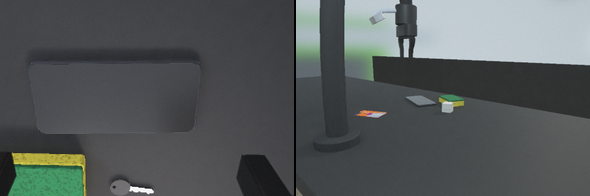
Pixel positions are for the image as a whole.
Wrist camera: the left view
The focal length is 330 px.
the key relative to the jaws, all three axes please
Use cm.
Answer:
left: 0.3; down: 15.9; forward: 15.9
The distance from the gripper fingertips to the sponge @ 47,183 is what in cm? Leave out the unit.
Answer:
20.8
